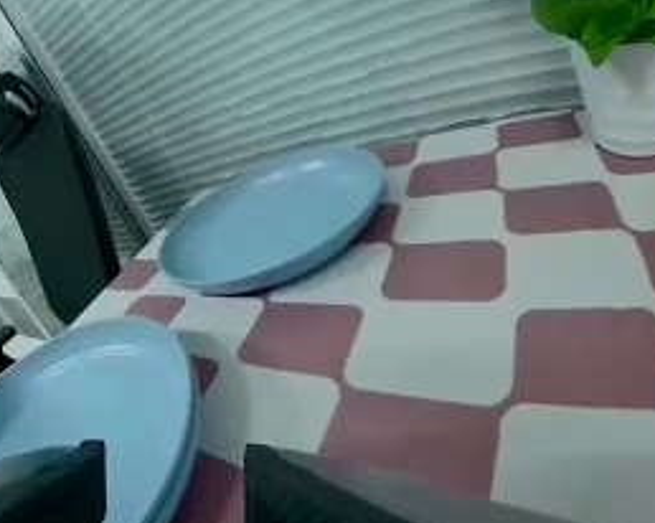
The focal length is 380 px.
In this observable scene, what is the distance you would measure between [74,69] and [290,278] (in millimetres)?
601

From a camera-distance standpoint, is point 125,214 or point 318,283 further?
point 125,214

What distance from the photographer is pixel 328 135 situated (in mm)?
549

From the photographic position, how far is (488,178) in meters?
0.36

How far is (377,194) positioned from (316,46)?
25.8cm

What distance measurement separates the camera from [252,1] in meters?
0.44

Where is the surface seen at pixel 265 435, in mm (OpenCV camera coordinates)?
(-31, 102, 216)

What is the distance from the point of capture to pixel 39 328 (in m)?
0.95

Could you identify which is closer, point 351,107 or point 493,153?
point 493,153

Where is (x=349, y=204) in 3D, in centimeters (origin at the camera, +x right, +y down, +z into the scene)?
(2.2, -5.5, 38.9)

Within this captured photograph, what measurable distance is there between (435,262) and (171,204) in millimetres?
581

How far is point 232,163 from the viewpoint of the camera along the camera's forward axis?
0.62 meters

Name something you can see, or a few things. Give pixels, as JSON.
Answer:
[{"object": "small potted plant", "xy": [623, 16]}]

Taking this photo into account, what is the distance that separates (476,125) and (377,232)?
237mm

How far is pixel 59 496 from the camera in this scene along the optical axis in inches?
2.60

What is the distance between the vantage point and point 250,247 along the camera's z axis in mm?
403

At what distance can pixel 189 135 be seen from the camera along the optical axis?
1.976ft

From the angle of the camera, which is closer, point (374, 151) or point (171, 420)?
point (171, 420)
